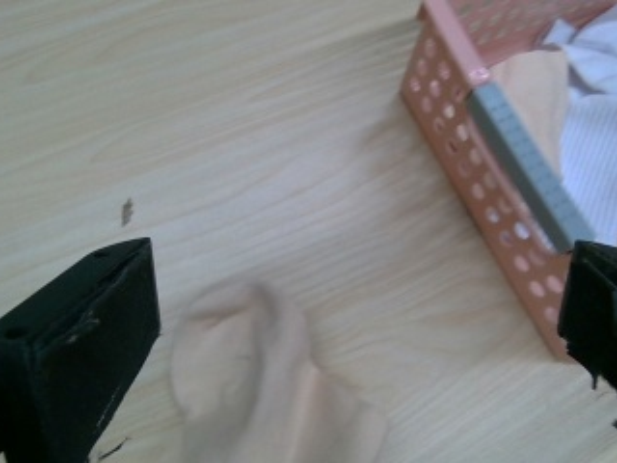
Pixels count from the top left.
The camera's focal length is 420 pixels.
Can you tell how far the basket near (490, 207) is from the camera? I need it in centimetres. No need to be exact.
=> The camera is 22 cm from the basket near (490, 207).
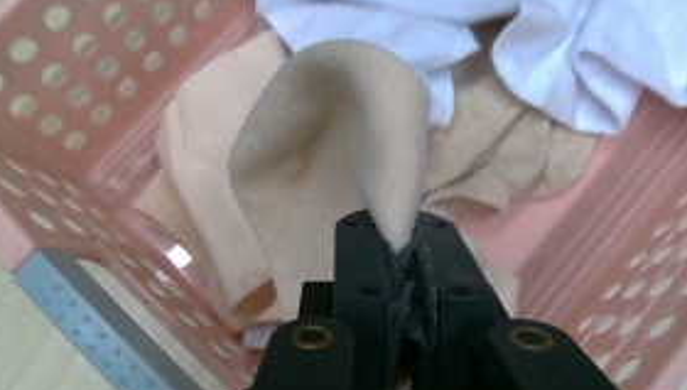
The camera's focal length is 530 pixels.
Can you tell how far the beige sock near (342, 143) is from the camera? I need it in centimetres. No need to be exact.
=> The camera is 13 cm from the beige sock near (342, 143).
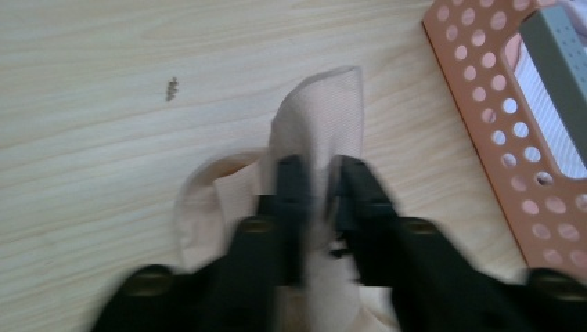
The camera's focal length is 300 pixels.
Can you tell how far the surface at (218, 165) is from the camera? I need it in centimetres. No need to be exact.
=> The camera is 18 cm from the surface at (218, 165).
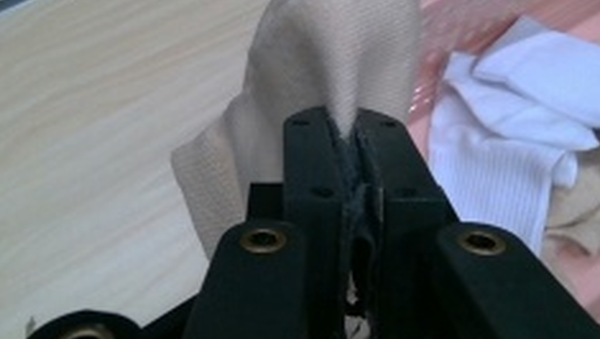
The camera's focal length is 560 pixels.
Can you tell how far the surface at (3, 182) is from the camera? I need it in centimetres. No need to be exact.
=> The camera is 35 cm from the surface at (3, 182).
